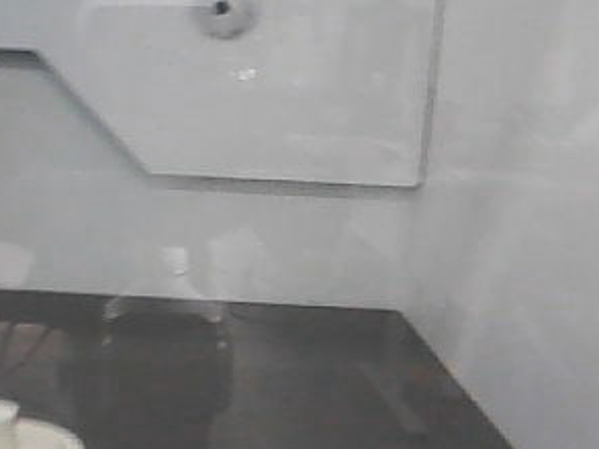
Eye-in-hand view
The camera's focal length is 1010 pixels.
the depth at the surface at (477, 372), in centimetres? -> Maybe 77.2 centimetres.
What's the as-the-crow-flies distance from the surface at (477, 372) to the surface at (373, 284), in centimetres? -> About 27.4 centimetres apart.
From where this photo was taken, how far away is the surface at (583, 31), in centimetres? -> Somewhere near 63.5 centimetres.
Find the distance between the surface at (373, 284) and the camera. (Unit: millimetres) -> About 1035 millimetres from the camera.
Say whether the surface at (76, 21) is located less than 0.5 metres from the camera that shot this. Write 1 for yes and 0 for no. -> 0
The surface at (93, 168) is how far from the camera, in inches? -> About 37.8 inches from the camera.
